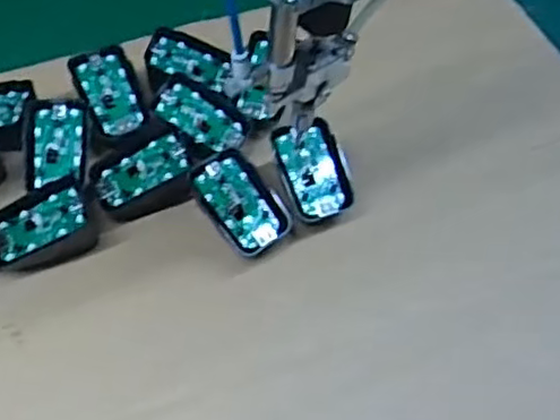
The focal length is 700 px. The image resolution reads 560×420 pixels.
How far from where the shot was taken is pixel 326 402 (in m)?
0.432

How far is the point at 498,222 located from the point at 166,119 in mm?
245

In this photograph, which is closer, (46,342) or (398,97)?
(46,342)

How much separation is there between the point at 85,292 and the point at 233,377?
11.2 centimetres

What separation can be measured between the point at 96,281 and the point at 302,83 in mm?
196

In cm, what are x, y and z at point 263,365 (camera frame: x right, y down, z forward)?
(-1.1, 9.8, 44.1)

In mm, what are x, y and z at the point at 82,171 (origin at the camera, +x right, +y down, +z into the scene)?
(-137, -27, 476)

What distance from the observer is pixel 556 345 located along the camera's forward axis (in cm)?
45.2

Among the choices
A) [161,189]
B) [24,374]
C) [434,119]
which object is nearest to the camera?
[24,374]

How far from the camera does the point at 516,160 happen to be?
1.703 feet

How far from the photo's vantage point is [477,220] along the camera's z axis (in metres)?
0.503

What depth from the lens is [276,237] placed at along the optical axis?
458mm

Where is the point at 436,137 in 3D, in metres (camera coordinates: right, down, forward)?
(0.116, -0.054, 0.527)

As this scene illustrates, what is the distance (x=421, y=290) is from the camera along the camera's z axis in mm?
477

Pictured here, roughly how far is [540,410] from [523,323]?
0.195 ft

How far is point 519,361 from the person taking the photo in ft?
1.469

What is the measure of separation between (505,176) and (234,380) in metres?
0.245

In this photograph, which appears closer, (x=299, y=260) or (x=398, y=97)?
(x=299, y=260)

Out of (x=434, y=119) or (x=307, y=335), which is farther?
(x=434, y=119)

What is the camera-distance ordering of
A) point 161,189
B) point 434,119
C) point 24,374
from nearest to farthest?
point 24,374 < point 161,189 < point 434,119

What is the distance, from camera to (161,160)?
47.2 cm

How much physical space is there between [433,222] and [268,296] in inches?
5.18

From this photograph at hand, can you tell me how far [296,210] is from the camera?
47.1 centimetres
